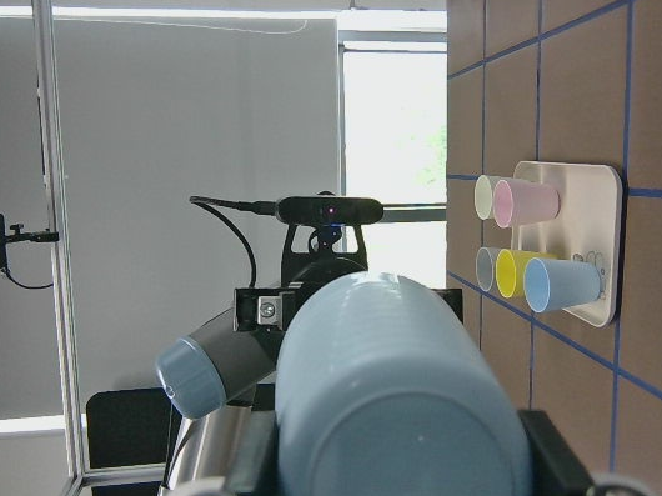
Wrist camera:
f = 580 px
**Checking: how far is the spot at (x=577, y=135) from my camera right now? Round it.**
It's about 83 centimetres away.

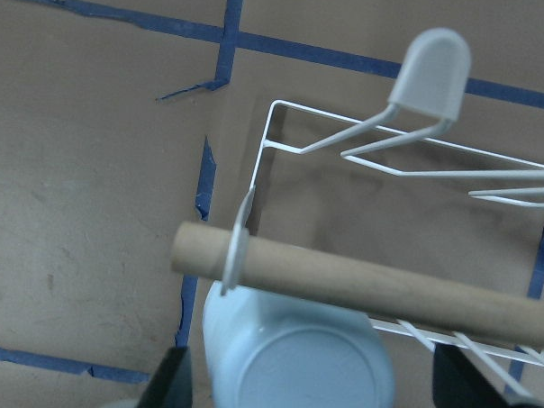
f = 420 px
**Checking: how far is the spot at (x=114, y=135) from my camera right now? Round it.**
It's about 28 centimetres away.

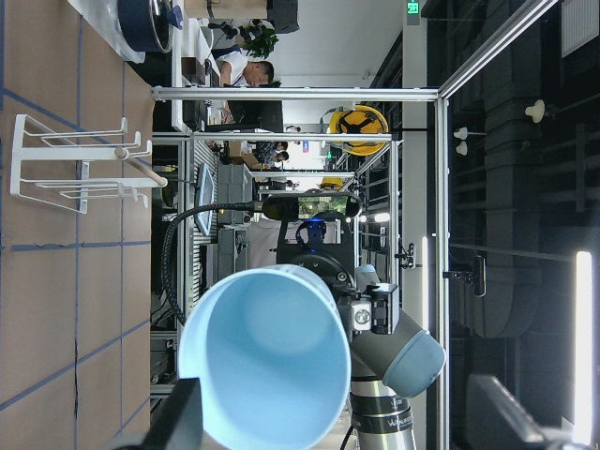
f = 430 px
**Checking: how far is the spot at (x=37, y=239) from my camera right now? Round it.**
It's about 74 centimetres away.

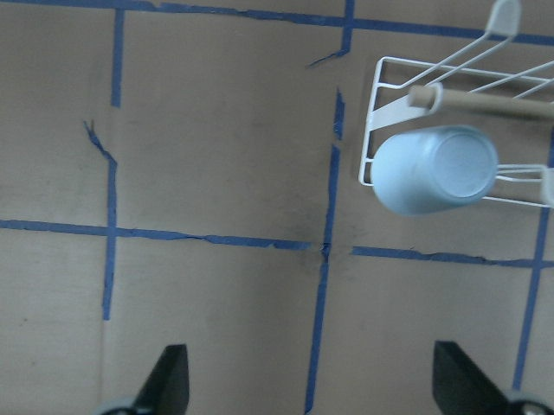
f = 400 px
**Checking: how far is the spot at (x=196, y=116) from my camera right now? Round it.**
It's about 43 centimetres away.

